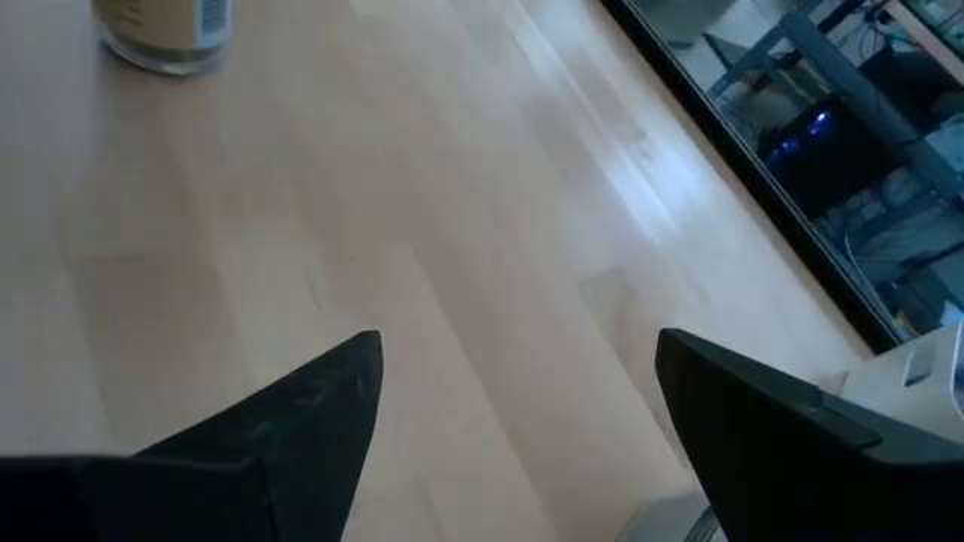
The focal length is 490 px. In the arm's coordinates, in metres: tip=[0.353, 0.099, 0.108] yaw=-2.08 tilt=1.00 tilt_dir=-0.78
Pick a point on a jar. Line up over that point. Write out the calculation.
Jar: at (169, 35)
Spot straight below the gripper: (395, 464)
Error right in the picture ≈ -0.137 m
Error up in the picture ≈ 0.178 m
Picture right, in the arm's axes = (cos(yaw), sin(yaw)) = (cos(-2.08), sin(-2.08)) = (-0.487, -0.873)
Picture up, in the arm's axes = (-sin(yaw), cos(yaw)) = (0.873, -0.487)
Move = error right × picture right + error up × picture up = -0.137 × (-0.487, -0.873) + 0.178 × (0.873, -0.487) = (0.222, 0.033) m
Goal = tip + move = (0.353, 0.099) + (0.222, 0.033) = (0.575, 0.132) m
Distance to move = √(0.222² + 0.033²) = 0.224 m
Lined up to begin with (within 0.02 m)? 0.224 ≥ 0.02, so no
